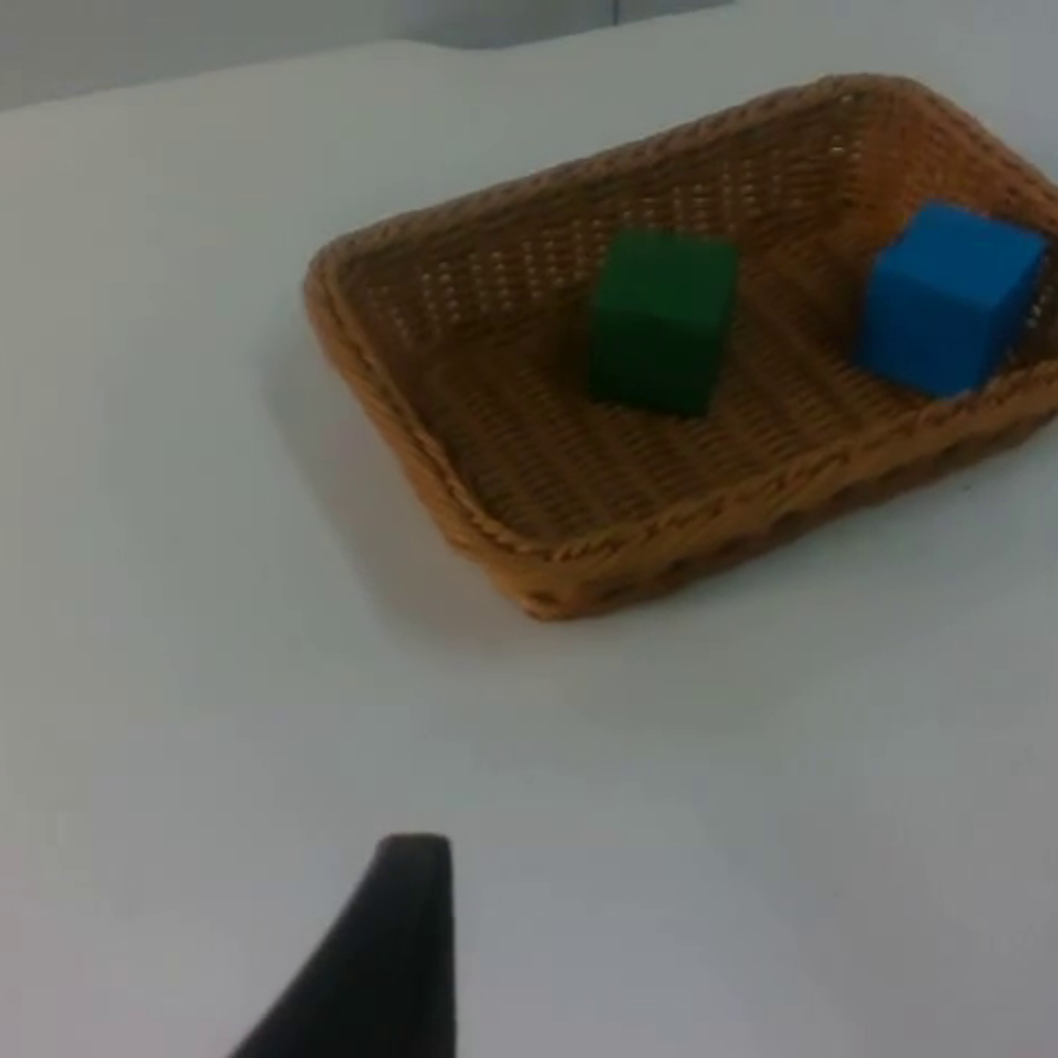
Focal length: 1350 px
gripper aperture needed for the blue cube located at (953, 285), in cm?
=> around 6.5 cm
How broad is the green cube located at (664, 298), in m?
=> around 0.051 m
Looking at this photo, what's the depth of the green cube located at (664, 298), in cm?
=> around 50.5 cm
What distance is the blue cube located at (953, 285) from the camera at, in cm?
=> around 50.4 cm
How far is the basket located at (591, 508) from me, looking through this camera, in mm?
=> around 506 mm
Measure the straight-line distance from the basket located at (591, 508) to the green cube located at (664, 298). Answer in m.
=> around 0.083 m
